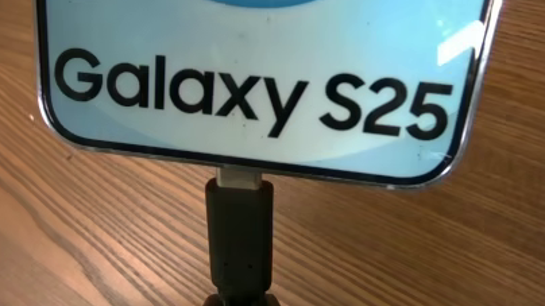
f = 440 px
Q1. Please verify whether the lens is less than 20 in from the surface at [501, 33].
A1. yes

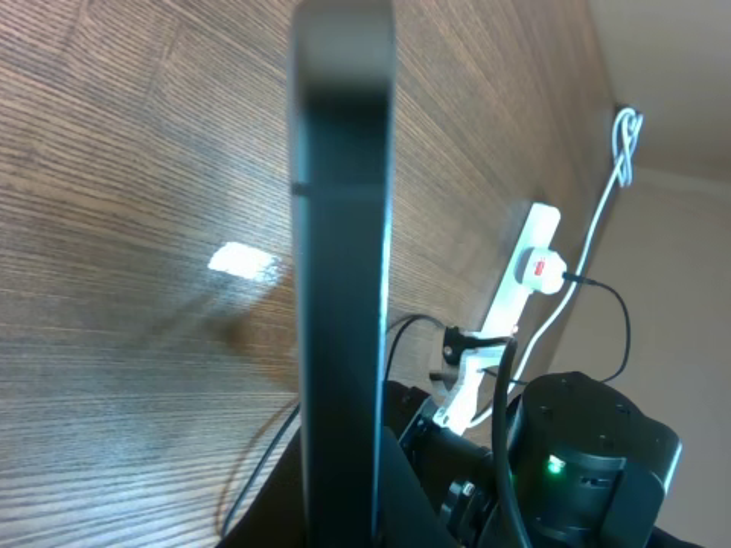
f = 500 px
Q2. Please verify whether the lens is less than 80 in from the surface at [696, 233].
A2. yes

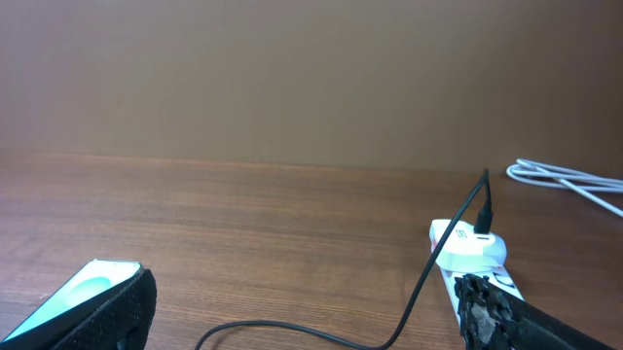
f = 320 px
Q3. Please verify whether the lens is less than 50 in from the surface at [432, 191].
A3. yes

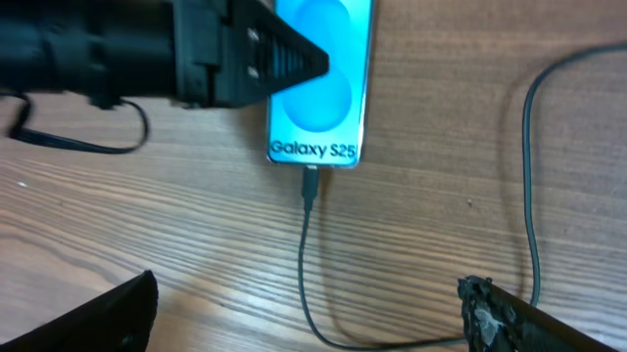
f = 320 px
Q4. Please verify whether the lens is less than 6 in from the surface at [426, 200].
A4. no

